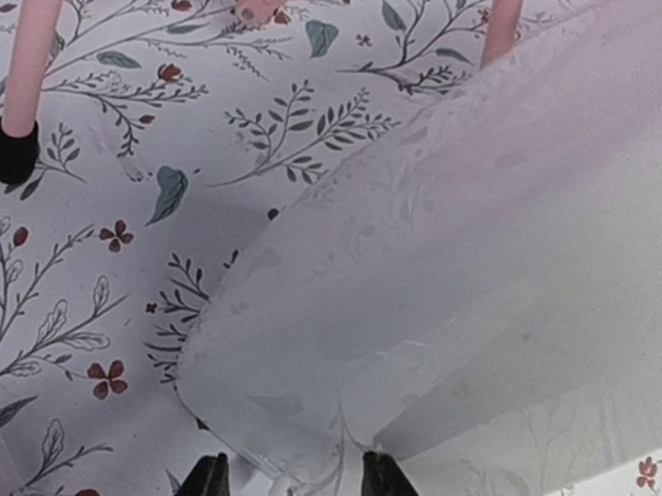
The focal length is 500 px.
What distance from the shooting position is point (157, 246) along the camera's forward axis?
181 millimetres

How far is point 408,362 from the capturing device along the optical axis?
0.089 metres

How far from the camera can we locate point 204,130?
0.209 meters

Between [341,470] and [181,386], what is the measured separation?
0.058 m

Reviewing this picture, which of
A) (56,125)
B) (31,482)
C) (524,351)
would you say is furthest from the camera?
(56,125)

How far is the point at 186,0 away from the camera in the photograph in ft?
0.789

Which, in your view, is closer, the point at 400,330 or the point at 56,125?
the point at 400,330

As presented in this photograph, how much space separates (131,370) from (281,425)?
6.4 centimetres

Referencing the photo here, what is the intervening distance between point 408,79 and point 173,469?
22.6cm

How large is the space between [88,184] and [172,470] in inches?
4.52

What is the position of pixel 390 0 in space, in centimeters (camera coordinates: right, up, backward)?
(4.1, 16.1, -29.7)

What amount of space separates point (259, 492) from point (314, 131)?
0.157 m

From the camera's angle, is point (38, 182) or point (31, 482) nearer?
point (31, 482)

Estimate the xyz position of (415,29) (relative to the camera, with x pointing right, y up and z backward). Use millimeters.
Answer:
(55, 137, -291)

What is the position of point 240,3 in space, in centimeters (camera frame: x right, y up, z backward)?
(-4.1, 11.5, -21.2)

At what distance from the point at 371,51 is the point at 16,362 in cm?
23.5

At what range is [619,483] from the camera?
0.660ft

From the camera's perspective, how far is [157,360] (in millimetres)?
164

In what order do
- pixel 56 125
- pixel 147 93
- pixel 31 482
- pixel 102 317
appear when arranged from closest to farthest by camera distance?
pixel 31 482, pixel 102 317, pixel 56 125, pixel 147 93

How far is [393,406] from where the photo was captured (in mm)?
99

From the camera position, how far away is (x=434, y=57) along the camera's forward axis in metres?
0.284

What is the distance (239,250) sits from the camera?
192mm

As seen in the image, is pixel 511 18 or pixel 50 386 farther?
pixel 511 18
